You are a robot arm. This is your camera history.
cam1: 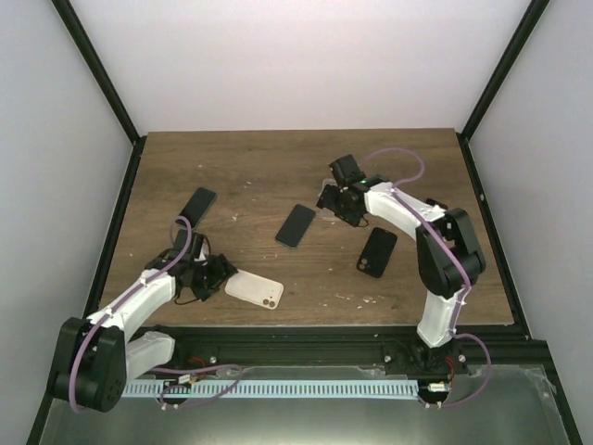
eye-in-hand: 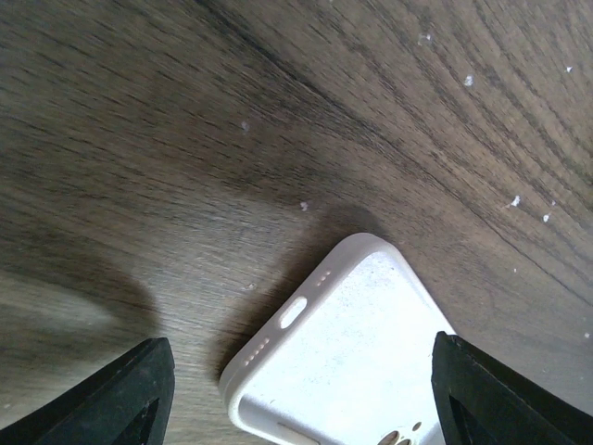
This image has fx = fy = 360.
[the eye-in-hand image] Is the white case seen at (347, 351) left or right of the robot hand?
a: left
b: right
b
